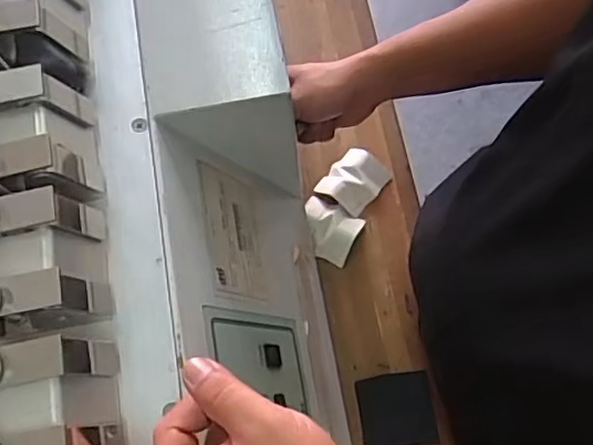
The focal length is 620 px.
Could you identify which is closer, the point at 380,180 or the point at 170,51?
the point at 170,51

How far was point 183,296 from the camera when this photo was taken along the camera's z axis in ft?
1.202

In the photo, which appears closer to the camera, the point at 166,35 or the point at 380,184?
the point at 166,35

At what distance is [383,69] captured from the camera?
1.738 ft

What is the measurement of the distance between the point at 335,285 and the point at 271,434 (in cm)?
34.0

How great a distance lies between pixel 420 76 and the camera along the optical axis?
1.757 feet

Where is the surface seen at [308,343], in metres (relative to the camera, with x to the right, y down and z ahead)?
(0.009, 0.098, 0.502)

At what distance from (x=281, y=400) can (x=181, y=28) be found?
25.7 centimetres

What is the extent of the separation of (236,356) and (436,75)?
0.294m

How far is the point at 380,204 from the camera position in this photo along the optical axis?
0.636m

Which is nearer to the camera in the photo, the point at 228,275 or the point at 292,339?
the point at 228,275

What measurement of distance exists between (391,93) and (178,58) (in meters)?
0.215

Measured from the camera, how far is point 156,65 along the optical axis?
1.332 feet

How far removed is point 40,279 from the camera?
0.314m

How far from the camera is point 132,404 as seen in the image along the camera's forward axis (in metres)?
0.342

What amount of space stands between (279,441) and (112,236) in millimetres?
165

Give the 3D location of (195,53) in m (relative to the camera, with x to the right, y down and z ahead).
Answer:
(-0.065, -0.109, 0.407)

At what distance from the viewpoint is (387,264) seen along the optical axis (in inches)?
24.40

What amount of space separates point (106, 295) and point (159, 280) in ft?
0.104

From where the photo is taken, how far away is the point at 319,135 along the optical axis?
58.2cm

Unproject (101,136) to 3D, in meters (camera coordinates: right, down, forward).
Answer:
(-0.121, -0.053, 0.390)

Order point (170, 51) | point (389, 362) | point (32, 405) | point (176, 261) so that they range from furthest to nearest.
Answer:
1. point (389, 362)
2. point (170, 51)
3. point (176, 261)
4. point (32, 405)

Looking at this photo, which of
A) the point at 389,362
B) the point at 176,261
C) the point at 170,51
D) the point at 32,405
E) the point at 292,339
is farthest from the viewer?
the point at 389,362
